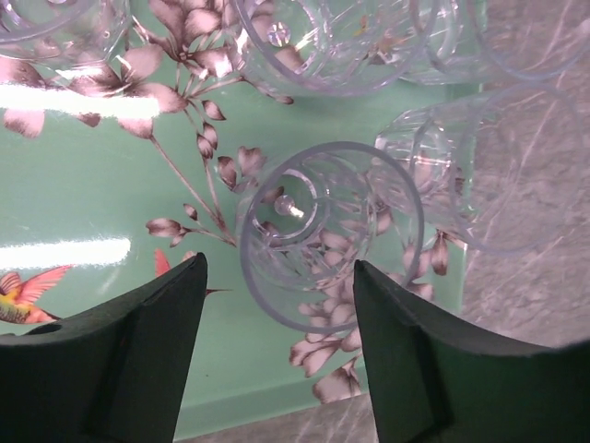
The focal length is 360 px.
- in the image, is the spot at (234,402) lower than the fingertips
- Yes.
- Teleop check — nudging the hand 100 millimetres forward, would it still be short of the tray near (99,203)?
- No
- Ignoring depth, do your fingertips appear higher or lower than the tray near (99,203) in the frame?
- Lower.
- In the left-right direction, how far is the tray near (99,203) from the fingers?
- 10.5 centimetres to the left.
